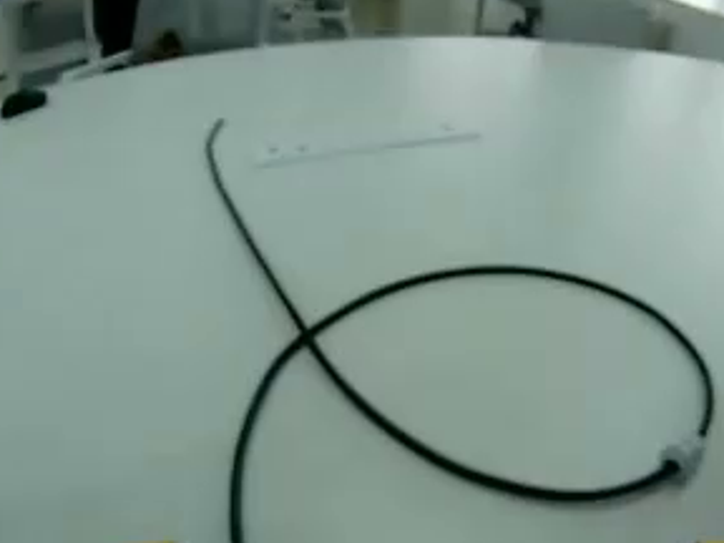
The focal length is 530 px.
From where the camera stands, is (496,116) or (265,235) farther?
(496,116)

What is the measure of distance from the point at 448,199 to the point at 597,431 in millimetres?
292

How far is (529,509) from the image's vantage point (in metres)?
0.25

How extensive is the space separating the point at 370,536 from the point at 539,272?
266 millimetres

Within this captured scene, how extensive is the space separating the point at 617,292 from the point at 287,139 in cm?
42.6

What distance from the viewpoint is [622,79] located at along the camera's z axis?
1057 millimetres

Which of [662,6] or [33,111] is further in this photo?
[662,6]

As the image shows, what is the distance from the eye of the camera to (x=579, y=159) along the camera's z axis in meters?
0.64

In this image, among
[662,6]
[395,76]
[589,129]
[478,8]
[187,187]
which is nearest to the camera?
[187,187]

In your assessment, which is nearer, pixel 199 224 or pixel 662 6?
pixel 199 224

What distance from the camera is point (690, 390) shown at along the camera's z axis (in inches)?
12.52

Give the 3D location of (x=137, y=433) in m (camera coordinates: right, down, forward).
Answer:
(-0.138, 0.093, 0.290)

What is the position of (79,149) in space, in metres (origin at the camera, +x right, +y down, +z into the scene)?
(-0.389, -0.170, 0.643)

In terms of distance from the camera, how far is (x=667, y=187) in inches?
23.24

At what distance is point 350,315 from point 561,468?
0.18 m

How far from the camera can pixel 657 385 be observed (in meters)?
0.32

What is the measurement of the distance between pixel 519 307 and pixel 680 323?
0.14 m

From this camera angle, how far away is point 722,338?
14.27 inches

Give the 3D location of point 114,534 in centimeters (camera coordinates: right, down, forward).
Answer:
(-13.6, 13.4, 23.6)

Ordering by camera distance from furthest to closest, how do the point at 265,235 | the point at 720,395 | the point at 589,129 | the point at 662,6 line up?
the point at 662,6 > the point at 589,129 > the point at 265,235 > the point at 720,395

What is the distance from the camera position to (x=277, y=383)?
32.7cm

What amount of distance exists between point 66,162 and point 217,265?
0.35 m

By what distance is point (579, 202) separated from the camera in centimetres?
53.6
